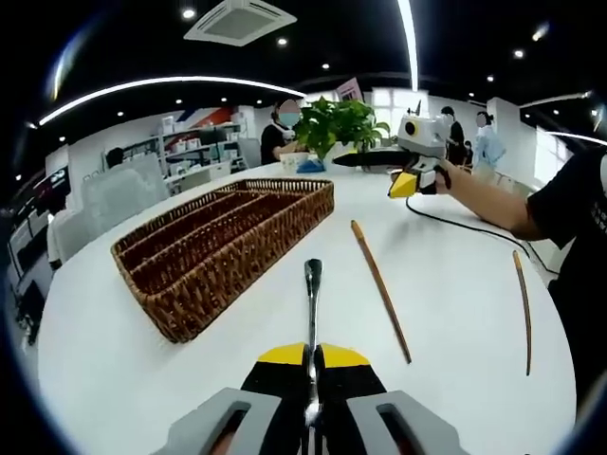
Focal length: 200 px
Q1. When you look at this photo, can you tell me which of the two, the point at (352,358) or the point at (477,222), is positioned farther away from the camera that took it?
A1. the point at (477,222)

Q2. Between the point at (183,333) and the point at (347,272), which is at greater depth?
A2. the point at (347,272)

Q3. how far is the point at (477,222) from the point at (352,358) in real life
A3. approx. 39.4 centimetres

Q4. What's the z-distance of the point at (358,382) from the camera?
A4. approx. 6.4 centimetres

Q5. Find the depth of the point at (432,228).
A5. approx. 28.2 centimetres

